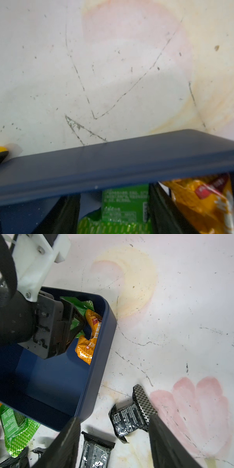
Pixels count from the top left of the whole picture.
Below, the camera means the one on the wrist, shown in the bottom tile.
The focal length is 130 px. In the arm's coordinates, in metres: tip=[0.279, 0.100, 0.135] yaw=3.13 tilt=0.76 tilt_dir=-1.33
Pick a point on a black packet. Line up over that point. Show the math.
Black packet: at (130, 415)
Spot straight below the gripper: (129, 405)
Gap right in the picture ≈ 0.000 m
Gap up in the picture ≈ -0.012 m
Picture right, in the arm's axes = (cos(yaw), sin(yaw)) = (cos(3.13), sin(3.13)) = (-1.000, 0.012)
Picture up, in the arm's axes = (-sin(yaw), cos(yaw)) = (-0.012, -1.000)
Move = gap right × picture right + gap up × picture up = 0.000 × (-1.000, 0.012) + (-0.012) × (-0.012, -1.000) = (0.000, 0.012) m
New position = tip + move = (0.279, 0.100) + (0.000, 0.012) = (0.279, 0.112) m
Length of the move = √(0.000² + 0.012²) = 0.012 m
Lined up before moving (within 0.02 m)? 0.012 < 0.02, so yes
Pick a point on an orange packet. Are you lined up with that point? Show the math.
Orange packet: at (88, 347)
Spot straight below the gripper: (129, 405)
Gap right in the picture ≈ -0.064 m
Gap up in the picture ≈ 0.082 m
Picture right, in the arm's axes = (cos(yaw), sin(yaw)) = (cos(3.13), sin(3.13)) = (-1.000, 0.012)
Picture up, in the arm's axes = (-sin(yaw), cos(yaw)) = (-0.012, -1.000)
Move = gap right × picture right + gap up × picture up = -0.064 × (-1.000, 0.012) + 0.082 × (-0.012, -1.000) = (0.063, -0.083) m
New position = tip + move = (0.279, 0.100) + (0.063, -0.083) = (0.342, 0.017) m
Length of the move = √(0.063² + (-0.083)²) = 0.104 m
Lined up (within 0.02 m)? 0.104 ≥ 0.02, so no
